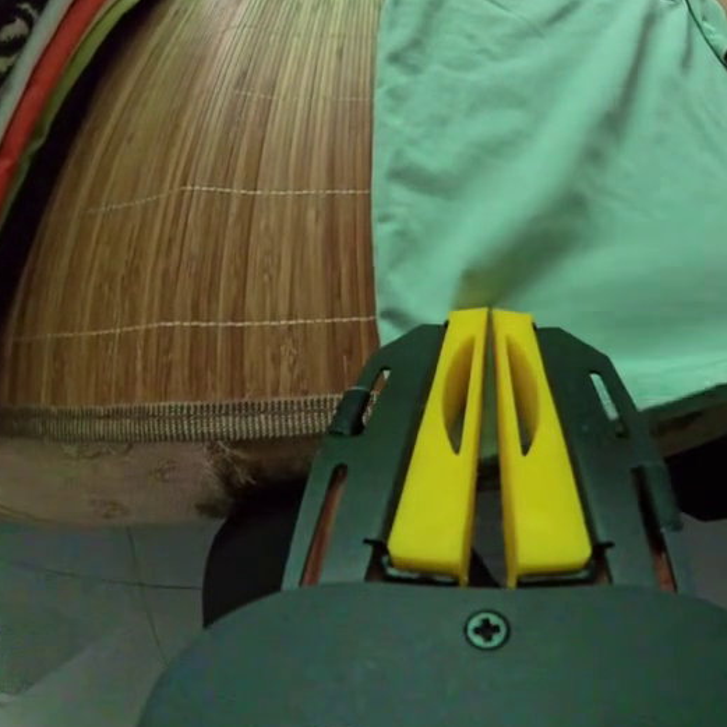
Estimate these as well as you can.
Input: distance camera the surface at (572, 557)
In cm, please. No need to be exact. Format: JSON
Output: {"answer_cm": 6}
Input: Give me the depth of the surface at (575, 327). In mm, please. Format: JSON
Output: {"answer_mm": 185}
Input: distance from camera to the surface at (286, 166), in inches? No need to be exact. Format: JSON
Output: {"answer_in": 8}
